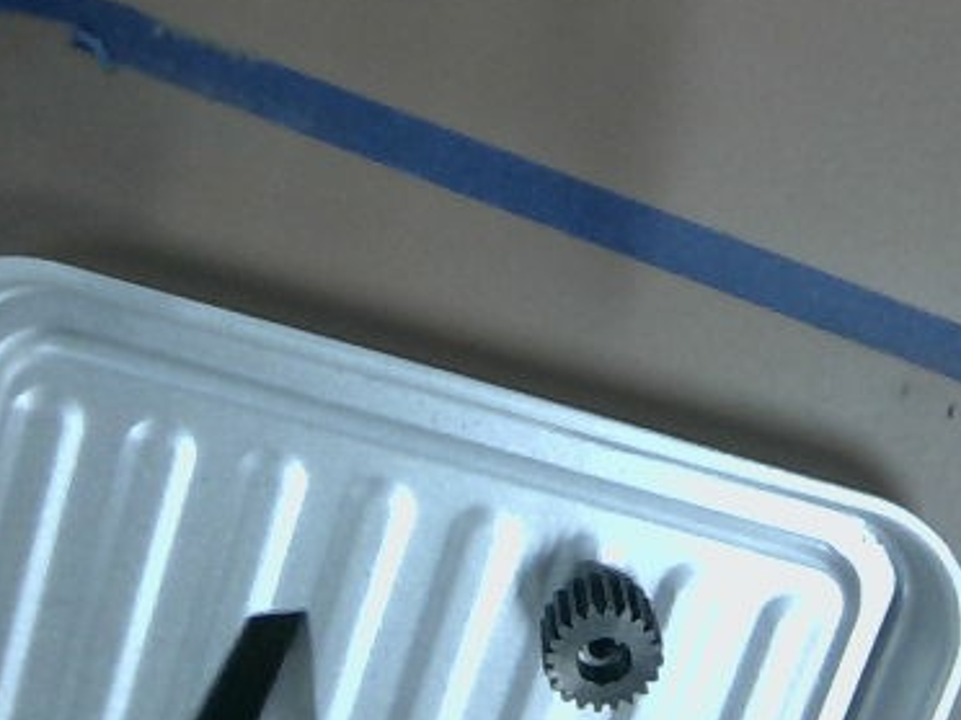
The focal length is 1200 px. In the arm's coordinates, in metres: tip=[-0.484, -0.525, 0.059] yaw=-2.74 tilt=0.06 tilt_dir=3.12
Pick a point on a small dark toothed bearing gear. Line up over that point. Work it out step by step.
Small dark toothed bearing gear: at (600, 641)
Spot straight below the gripper: (606, 478)
Offset right in the image ≈ -0.002 m
Offset up in the image ≈ -0.028 m
Image right, in the arm's axes = (cos(yaw), sin(yaw)) = (cos(-2.74), sin(-2.74)) = (-0.920, -0.391)
Image up, in the arm's axes = (-sin(yaw), cos(yaw)) = (0.391, -0.920)
Move = offset right × image right + offset up × image up = -0.002 × (-0.920, -0.391) + (-0.028) × (0.391, -0.920) = (-0.009, 0.027) m
Target = tip + move = (-0.484, -0.525) + (-0.009, 0.027) = (-0.493, -0.498) m
Distance to move = √((-0.009)² + 0.027²) = 0.028 m
Lined up before the move (within 0.02 m)? 0.028 ≥ 0.02, so no
